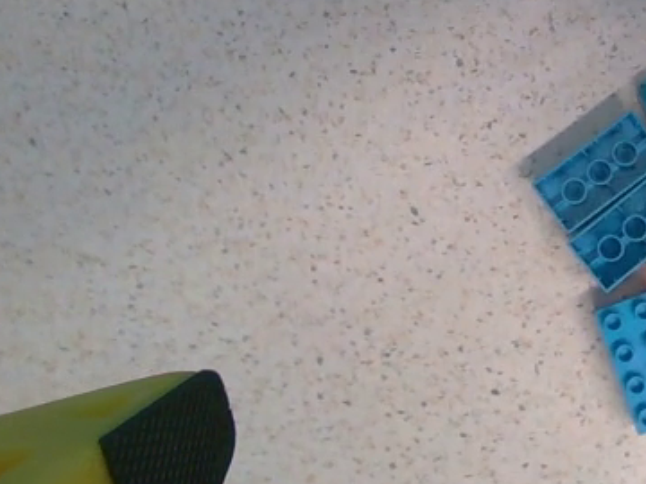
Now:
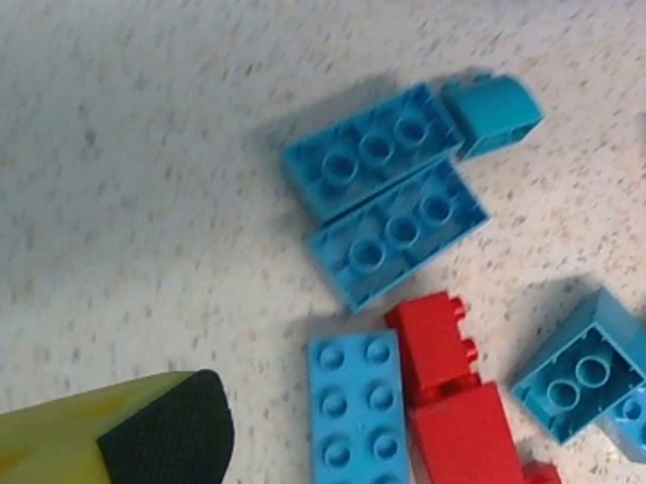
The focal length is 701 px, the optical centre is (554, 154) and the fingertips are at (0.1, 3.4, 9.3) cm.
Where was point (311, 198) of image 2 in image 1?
[561, 214]
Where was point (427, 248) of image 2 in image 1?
out of view
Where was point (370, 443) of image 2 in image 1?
out of view
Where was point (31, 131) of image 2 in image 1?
[382, 218]
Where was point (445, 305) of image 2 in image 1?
out of view
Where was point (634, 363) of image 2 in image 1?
out of view
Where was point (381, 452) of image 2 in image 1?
out of view
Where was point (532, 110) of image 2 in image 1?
out of view
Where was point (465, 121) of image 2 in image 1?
out of view
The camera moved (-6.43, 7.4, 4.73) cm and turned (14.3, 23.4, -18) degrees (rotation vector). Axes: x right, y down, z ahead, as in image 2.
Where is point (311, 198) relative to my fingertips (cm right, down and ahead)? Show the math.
Match in image 1: (561, 214)
Lens distortion: small
Without the rotation = (561, 214) rotated by (-14.3, -23.4, 18) degrees = (200, 361)
Shift in y = 361 - 198 = 163 px
Pixels from centre = 361 - 154 = 207 px
Depth = (focal length · move down - pixels from centre · move ahead) / shift = (701 · 7.4 - 207 · 4.73) / 163 = (5187.4 - 979.11) / 163 = 4208.29 / 163 = 25.8 cm
Right of the camera = (x - centre x) · depth / focal length = (311 - 554) · 25.8 / 701 = -8.9 cm
Down from the camera = (y - centre y) · depth / focal length = (198 - 154) · 25.8 / 701 = 1.6 cm
Offset = (right, down, depth) - fingertips = (-8.9, 1.6, 25.8) - (0.1, 3.4, 9.3) = (-9.0, -1.8, 16.5) cm
If I closed now, would that point be between the fingertips? no
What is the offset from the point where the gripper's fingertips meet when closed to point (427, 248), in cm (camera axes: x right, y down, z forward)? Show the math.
Match in image 1: out of view, so can't triangulate
Depth by eye ≈ 27.2 cm
Right of the camera = (x - centre x) · depth / focal length = (427 - 554) · 27.2 / 701 = -4.9 cm
Down from the camera = (y - centre y) · depth / focal length = (248 - 154) · 27.2 / 701 = 3.6 cm
Offset = (right, down, depth) - fingertips = (-4.9, 3.6, 27.2) - (0.1, 3.4, 9.3) = (-5.0, 0.2, 17.9) cm
If I closed now, would that point be between the fingertips? no
